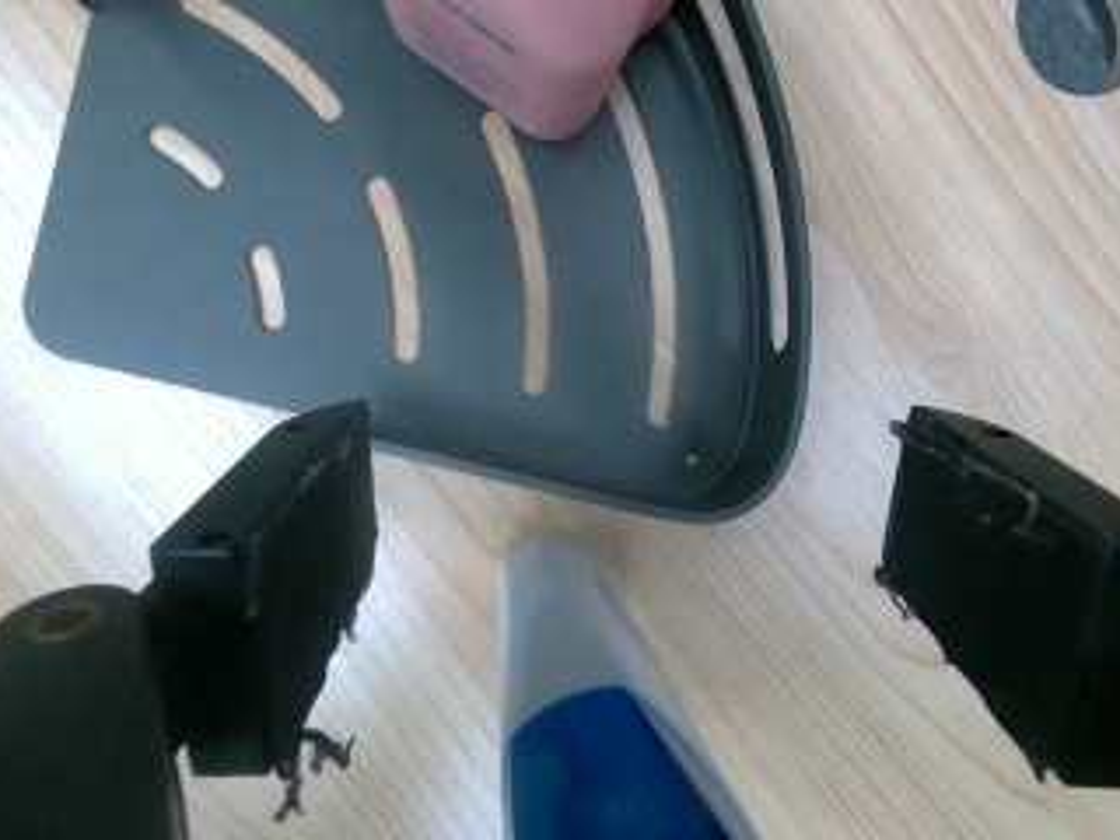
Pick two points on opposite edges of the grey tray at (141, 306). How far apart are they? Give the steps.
Physical span ≈ 22.2 cm
Edges: (36, 260), (806, 260)
Span in the image = 806 - 36 = 770 px
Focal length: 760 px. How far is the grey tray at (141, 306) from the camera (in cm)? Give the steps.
Distance = focal length * physical span / span in the image = 760 * 22.2 / 770 = 21.9 cm
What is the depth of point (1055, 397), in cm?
25.4
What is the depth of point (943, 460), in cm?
9.1
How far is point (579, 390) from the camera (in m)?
0.239
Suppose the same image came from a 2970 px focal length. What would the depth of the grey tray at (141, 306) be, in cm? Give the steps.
Distance = focal length * physical span / span in the image = 2970 * 22.2 / 770 = 85.6 cm
